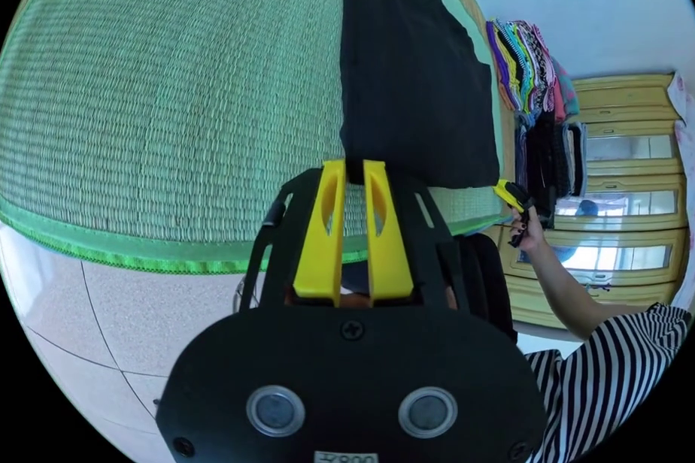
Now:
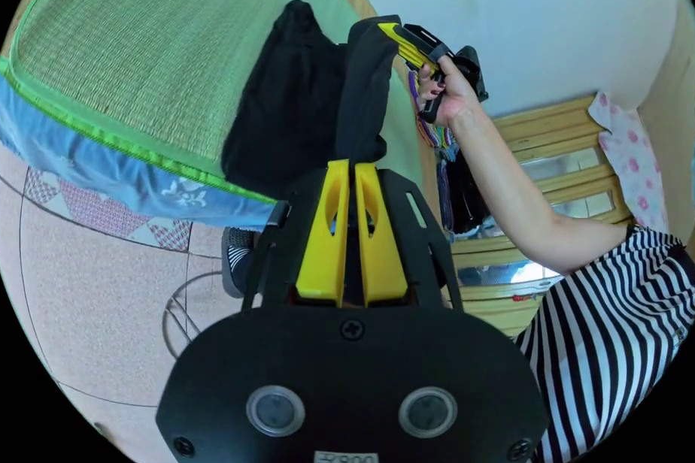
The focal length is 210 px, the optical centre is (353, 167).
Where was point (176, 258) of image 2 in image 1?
hidden
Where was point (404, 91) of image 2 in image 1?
[483, 45]
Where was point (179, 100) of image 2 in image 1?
[202, 168]
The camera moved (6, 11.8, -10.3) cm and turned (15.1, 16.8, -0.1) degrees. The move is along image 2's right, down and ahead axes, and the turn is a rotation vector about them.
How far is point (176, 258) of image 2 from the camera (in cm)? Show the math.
In image 1: hidden, so can't triangulate
Estimated depth ≈ 59.1 cm
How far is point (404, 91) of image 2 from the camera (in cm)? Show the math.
In image 1: (483, 45)
Lens distortion: too large to triangulate
Estimated depth ≈ 115.5 cm
